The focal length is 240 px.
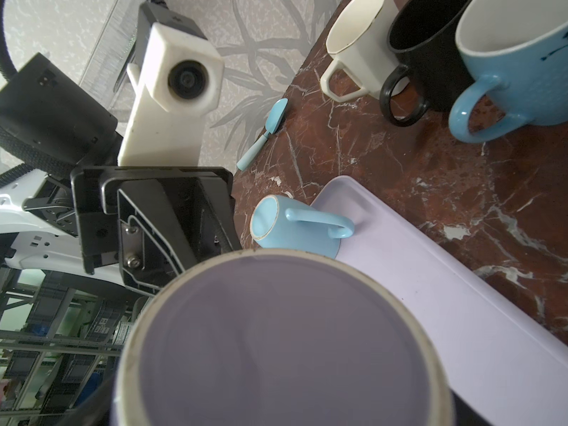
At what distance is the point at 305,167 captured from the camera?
461mm

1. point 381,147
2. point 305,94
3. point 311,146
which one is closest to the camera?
point 381,147

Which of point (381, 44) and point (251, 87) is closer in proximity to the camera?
point (381, 44)

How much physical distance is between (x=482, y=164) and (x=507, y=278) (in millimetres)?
104

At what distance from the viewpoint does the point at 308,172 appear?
1.468 feet

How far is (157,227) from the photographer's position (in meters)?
0.117

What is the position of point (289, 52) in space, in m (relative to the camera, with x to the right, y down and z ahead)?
(0.014, -0.416, 0.670)

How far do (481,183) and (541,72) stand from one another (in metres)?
0.096

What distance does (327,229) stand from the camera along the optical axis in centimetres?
31.6

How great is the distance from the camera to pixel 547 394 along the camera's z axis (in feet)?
0.542

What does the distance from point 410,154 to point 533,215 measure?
13.1 centimetres

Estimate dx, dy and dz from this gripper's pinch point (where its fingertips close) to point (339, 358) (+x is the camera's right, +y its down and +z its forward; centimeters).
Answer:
(2.0, -1.8, -3.4)

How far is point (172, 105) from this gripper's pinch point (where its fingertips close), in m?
0.117

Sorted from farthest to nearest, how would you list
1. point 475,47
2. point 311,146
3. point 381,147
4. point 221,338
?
point 311,146
point 381,147
point 475,47
point 221,338

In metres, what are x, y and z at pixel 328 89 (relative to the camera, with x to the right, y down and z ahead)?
(0.060, -0.156, 0.332)

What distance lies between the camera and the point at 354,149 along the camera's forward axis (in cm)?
38.3

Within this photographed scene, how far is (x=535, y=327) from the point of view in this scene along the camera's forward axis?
177 millimetres

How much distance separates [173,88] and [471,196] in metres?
0.270

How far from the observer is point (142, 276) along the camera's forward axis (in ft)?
0.456

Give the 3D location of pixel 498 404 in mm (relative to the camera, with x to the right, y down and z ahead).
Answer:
(152, 127, 178)

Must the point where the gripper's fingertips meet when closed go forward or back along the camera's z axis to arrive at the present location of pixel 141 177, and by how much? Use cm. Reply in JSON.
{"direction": "forward", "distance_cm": 3.9}

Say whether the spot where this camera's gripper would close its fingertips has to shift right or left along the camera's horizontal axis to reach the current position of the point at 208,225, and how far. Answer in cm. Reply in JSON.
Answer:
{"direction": "left", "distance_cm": 4.4}

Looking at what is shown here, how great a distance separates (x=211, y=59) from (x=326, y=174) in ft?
1.024

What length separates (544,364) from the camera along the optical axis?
17.1 cm

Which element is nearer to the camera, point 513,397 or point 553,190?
point 513,397

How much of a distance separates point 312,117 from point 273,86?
0.863 feet

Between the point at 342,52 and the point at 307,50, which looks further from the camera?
the point at 307,50
